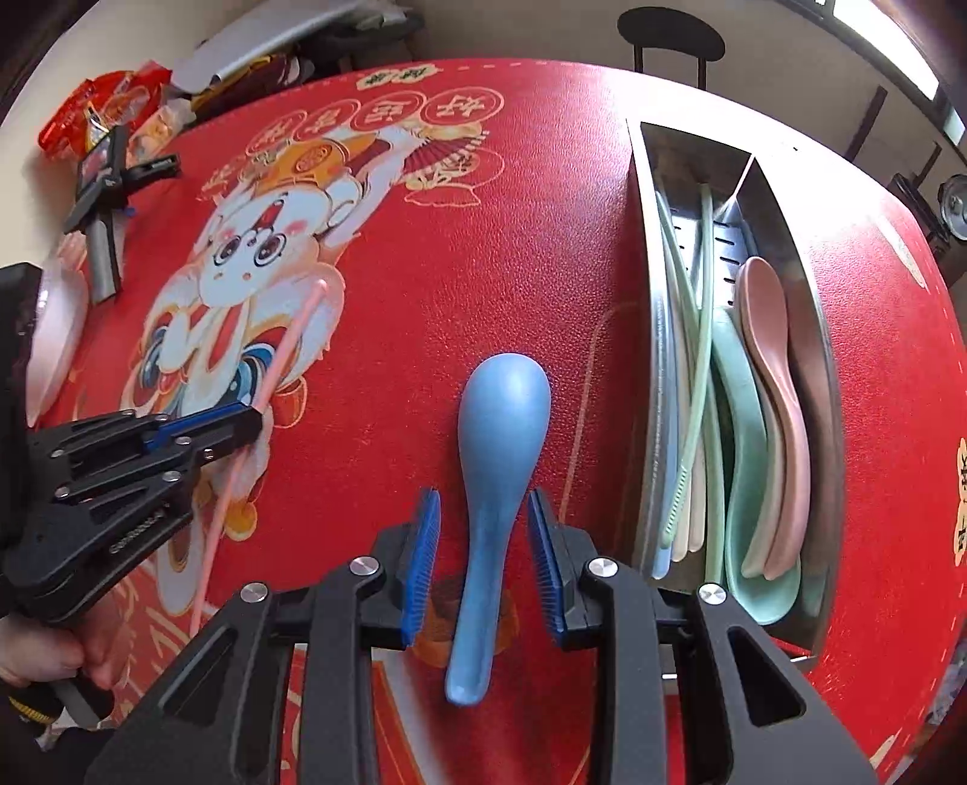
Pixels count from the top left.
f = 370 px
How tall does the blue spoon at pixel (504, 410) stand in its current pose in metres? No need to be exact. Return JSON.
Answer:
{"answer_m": 0.02}
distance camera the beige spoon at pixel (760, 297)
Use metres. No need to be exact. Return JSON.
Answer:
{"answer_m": 0.14}
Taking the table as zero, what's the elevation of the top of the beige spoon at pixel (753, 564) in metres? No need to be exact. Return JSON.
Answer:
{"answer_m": 0.03}
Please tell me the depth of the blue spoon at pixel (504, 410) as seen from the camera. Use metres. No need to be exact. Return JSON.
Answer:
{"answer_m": 0.14}
